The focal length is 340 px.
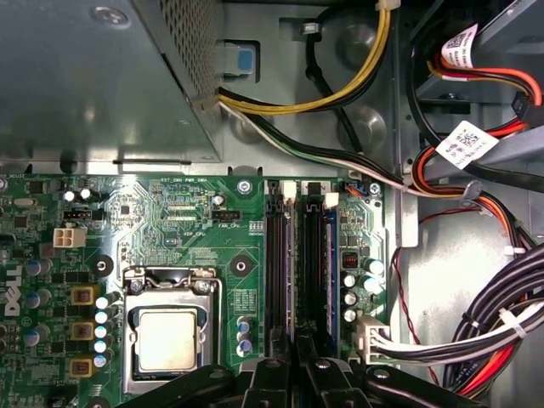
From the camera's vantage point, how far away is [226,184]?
0.612 feet

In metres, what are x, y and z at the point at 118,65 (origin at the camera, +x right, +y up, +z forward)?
(-0.035, 0.033, 0.077)

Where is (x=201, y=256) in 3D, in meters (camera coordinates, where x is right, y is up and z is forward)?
(-0.038, -0.026, 0.183)

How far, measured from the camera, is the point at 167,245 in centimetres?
18.3

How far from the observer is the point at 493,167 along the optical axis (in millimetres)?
123

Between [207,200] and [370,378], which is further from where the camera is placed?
[207,200]

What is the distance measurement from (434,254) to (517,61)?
11.0 centimetres

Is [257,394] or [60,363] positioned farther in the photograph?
[60,363]

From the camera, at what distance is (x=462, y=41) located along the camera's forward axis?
0.134 metres

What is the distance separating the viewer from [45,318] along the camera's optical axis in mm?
178

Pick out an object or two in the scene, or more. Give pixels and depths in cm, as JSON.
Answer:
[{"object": "processor", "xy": [165, 341], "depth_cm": 17.4}]

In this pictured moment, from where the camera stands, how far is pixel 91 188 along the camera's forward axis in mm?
183

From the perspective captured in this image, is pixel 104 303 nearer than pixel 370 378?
No

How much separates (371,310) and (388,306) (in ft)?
0.076

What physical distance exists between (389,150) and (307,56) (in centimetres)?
7.5

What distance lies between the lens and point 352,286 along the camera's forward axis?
17.6 centimetres

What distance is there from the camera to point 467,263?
0.207 m

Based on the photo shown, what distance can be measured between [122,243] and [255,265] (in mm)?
73
